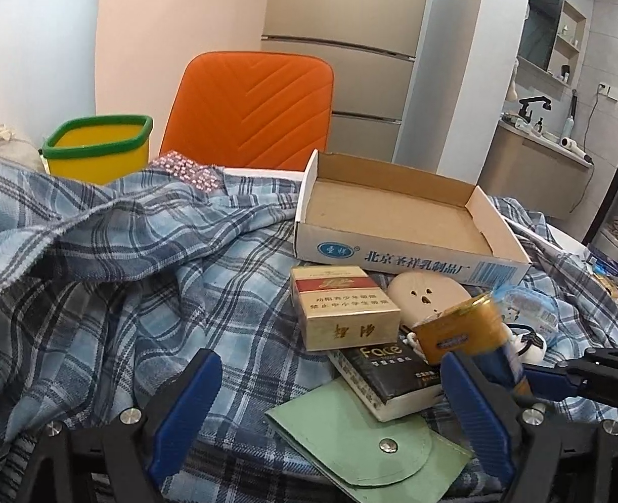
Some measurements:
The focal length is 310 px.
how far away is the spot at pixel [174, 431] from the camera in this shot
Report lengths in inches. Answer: 2.7 in.
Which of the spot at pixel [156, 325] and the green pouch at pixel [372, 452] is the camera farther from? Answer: The spot at pixel [156, 325].
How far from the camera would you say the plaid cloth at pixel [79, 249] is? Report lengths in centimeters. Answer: 14.0 cm.
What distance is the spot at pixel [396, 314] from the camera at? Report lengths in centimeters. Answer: 17.3 cm.
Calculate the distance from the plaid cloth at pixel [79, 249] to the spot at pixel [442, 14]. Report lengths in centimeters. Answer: 165.0 cm.
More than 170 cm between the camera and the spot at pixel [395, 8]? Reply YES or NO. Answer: NO.
